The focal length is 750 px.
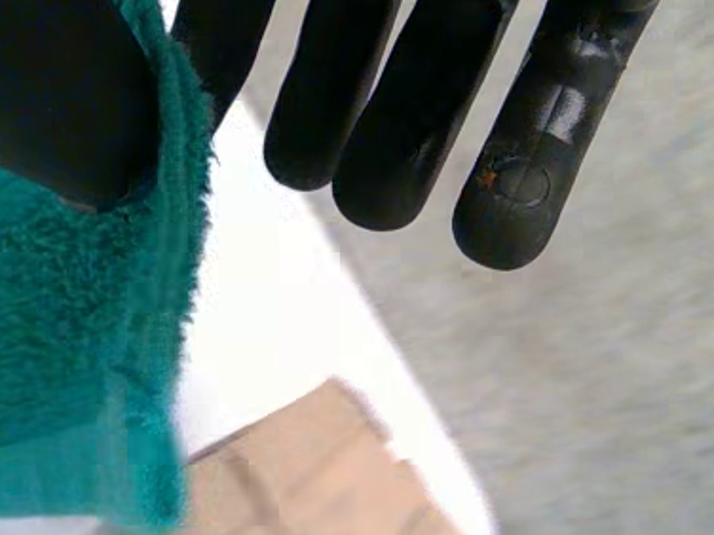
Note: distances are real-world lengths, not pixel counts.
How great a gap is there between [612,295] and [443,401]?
196mm

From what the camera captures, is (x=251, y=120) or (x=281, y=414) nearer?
(x=281, y=414)

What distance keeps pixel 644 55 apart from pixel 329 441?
0.411m

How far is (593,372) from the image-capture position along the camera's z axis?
70.1 centimetres

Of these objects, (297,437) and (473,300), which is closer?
(297,437)

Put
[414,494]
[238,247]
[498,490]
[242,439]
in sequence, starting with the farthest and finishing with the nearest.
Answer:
[498,490]
[238,247]
[414,494]
[242,439]

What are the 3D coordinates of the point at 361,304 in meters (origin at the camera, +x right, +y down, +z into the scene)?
(0.003, 0.037, 0.759)

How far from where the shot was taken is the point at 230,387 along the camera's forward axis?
0.536 meters

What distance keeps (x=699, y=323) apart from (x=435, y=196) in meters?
0.246

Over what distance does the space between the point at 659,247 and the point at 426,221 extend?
20.1 cm

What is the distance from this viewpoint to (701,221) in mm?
634

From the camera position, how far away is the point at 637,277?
665mm

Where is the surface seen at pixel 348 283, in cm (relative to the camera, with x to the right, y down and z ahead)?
(-1.0, 1.6, 75.8)

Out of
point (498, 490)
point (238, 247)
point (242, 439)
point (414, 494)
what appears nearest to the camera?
point (242, 439)

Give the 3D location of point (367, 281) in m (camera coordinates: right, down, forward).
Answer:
(0.009, 0.014, 0.764)

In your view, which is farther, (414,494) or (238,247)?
(238,247)

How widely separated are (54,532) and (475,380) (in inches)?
18.14

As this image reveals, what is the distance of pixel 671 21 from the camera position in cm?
60.4

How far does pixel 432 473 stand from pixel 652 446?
19.5 cm

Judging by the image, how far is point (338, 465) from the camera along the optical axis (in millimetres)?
411

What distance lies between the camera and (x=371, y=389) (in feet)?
2.274

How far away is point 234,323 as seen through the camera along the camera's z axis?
0.573 metres

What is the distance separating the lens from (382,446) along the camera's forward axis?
17.77 inches
